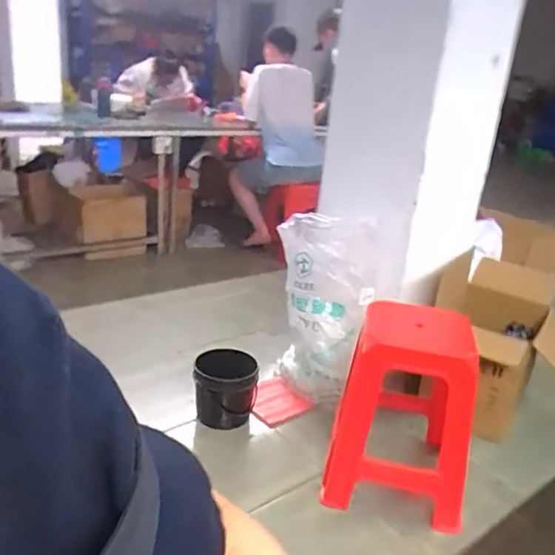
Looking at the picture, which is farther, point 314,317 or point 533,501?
point 314,317

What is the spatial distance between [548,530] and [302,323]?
0.90 metres

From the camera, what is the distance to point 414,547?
53.32 inches

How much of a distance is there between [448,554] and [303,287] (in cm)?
82.2

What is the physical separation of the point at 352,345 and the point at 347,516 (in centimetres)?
47.5

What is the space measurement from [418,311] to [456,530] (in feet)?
1.77

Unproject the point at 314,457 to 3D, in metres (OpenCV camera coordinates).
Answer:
(0.101, 0.497, 1.533)

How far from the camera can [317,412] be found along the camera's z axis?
1688 millimetres

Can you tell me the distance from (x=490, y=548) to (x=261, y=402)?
2.661 ft

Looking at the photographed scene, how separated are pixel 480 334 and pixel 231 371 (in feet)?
2.47

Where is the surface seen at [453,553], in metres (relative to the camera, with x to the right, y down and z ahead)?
(0.424, 0.662, 1.334)

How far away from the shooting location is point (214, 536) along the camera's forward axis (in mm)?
292

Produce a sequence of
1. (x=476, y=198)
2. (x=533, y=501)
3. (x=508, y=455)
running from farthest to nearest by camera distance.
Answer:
(x=476, y=198), (x=508, y=455), (x=533, y=501)

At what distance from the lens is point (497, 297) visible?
6.576 feet

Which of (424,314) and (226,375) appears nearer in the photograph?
(424,314)

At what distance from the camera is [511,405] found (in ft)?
5.87

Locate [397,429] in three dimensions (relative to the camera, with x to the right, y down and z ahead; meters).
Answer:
(0.371, 0.469, 1.712)

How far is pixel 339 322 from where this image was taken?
1.69 meters

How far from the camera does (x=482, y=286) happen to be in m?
2.04

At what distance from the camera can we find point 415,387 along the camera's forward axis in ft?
5.30

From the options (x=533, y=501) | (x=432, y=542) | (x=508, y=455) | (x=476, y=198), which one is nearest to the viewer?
(x=432, y=542)

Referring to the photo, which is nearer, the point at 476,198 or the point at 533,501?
the point at 533,501

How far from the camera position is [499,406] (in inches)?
69.82
